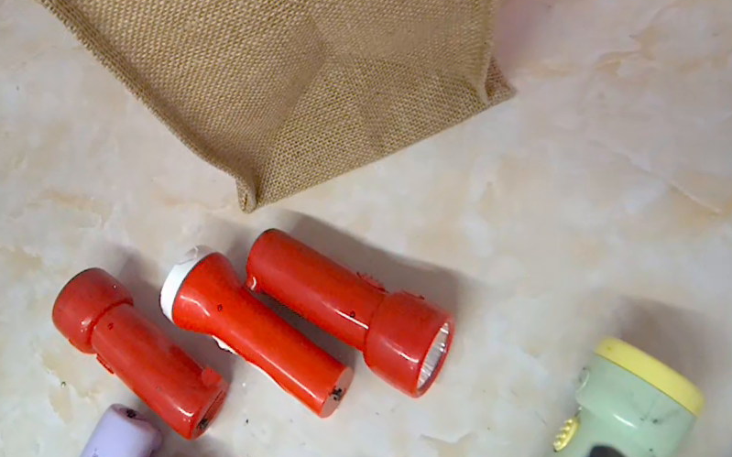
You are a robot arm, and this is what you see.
Check: the surface at (x=675, y=396) nearer than 0.23 m to camera? Write 1 for yes and 0 for no.
Answer: 0
what is distance of the surface at (x=79, y=155) to the camera
Roughly is fine.
Answer: Seen from the camera, the surface at (x=79, y=155) lies at a depth of 0.47 m.
how far away is the surface at (x=592, y=245) from the camera in this shot
Roughly is fine.
Answer: The picture puts the surface at (x=592, y=245) at a depth of 0.37 m.
If I'm looking through this camera, how far away is the surface at (x=569, y=100)? Roughly is fine.
Answer: In camera coordinates, the surface at (x=569, y=100) has a depth of 0.39 m.
dist the surface at (x=592, y=245) to the surface at (x=675, y=396)? Roughly is fine.
Answer: A straight line from the surface at (x=592, y=245) to the surface at (x=675, y=396) would be 0.09 m long.
Let me know the depth of the surface at (x=446, y=70). Roughly is fine.
Answer: The surface at (x=446, y=70) lies at roughly 0.37 m from the camera.
What distance separates the surface at (x=425, y=411) from the camera? Roughly is fine.
Answer: In this image, the depth of the surface at (x=425, y=411) is roughly 0.36 m.
The surface at (x=612, y=273) is how far from the camera? Roughly is fine.
Answer: Looking through the camera, the surface at (x=612, y=273) is about 0.36 m away.
